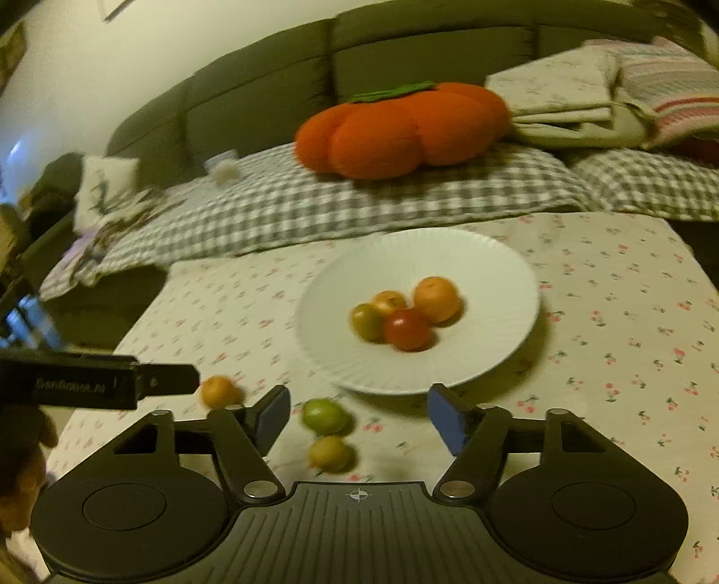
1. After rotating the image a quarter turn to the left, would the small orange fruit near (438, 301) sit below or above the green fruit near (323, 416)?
above
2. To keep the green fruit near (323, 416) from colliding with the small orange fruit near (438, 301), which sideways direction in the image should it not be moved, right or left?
right
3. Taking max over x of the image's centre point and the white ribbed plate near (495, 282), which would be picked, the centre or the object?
the object
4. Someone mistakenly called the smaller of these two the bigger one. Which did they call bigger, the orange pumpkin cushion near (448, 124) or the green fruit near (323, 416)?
the green fruit
